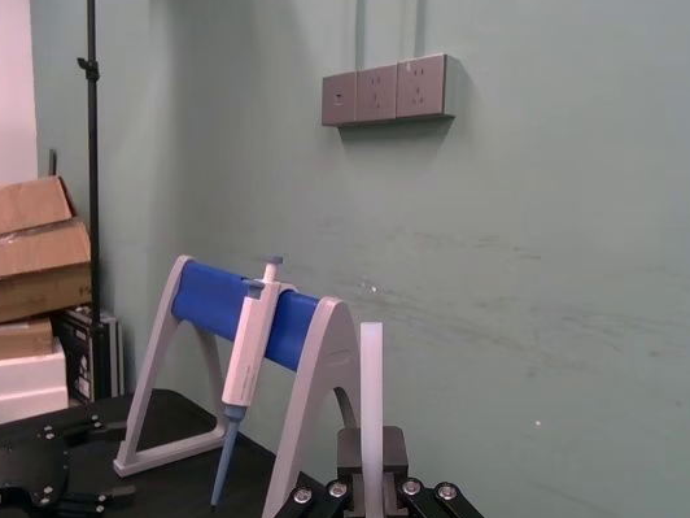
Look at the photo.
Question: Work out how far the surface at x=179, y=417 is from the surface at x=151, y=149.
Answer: My estimate is 93.8 cm.

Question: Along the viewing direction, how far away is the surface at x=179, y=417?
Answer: About 79.5 cm from the camera.

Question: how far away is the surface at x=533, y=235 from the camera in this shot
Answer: The camera is 69.9 cm from the surface at x=533, y=235.

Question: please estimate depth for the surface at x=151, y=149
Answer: Depth: 147.8 cm.

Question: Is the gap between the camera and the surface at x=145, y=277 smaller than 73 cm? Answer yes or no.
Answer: No

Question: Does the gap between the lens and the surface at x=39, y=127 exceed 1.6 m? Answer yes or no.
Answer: Yes

